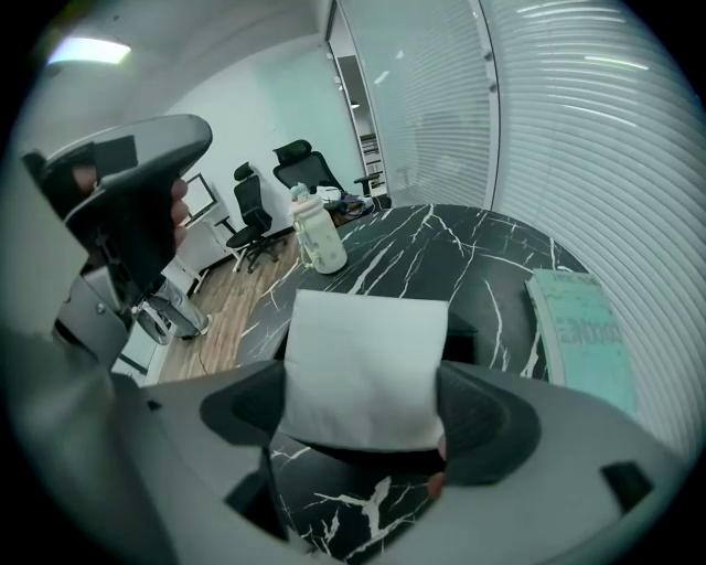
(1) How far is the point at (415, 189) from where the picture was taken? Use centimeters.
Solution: About 97.8 cm.
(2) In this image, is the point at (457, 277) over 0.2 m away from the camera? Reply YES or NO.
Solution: YES.
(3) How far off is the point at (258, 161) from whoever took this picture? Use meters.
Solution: About 1.729 m.
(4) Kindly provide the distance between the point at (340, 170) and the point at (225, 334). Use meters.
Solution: About 2.480 m.
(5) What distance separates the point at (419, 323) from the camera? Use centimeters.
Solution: About 7.8 cm.
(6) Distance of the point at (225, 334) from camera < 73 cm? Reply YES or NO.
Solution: NO.
